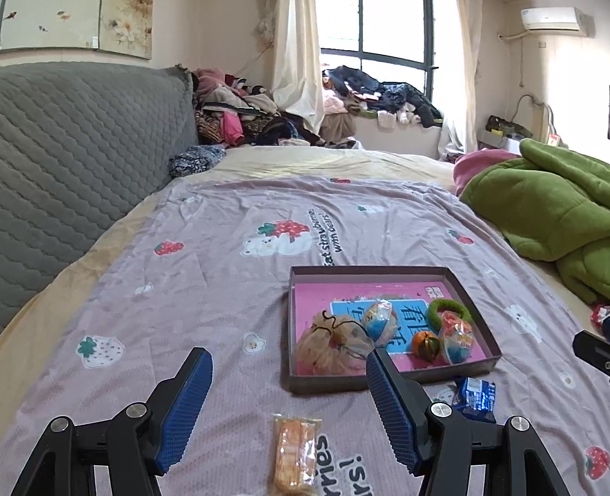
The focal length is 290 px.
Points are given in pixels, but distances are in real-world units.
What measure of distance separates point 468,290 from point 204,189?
2.637ft

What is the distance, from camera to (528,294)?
0.468 m

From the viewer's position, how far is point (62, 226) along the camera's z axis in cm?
52.3

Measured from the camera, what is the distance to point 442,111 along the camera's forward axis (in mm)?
2733

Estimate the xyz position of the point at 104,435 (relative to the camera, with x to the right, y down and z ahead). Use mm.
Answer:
(-58, 52, 54)

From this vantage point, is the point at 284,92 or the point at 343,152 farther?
the point at 284,92

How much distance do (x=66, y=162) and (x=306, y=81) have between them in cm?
212.2

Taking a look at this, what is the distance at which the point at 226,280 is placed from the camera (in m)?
0.489

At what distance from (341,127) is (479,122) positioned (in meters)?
1.595

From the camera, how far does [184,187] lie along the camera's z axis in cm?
92.0

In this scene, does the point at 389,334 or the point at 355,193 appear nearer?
the point at 389,334

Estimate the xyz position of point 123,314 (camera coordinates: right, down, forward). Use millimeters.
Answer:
(-295, 102, 389)

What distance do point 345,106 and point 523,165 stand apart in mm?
2154

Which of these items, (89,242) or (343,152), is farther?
(343,152)

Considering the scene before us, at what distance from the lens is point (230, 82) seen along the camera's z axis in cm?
185.4

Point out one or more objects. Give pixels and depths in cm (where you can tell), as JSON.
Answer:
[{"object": "blue snack pack", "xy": [475, 394], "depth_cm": 26.6}, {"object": "beige scrunchie", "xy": [331, 343], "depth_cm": 32.6}, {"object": "orange ball", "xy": [425, 345], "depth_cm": 33.7}, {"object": "grey quilted headboard", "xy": [18, 182]}, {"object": "orange snack pack", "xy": [294, 457], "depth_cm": 21.5}, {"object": "shallow pink-lined box", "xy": [406, 363], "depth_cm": 34.5}]

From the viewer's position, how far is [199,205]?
0.766m

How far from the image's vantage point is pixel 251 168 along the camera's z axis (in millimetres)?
1190
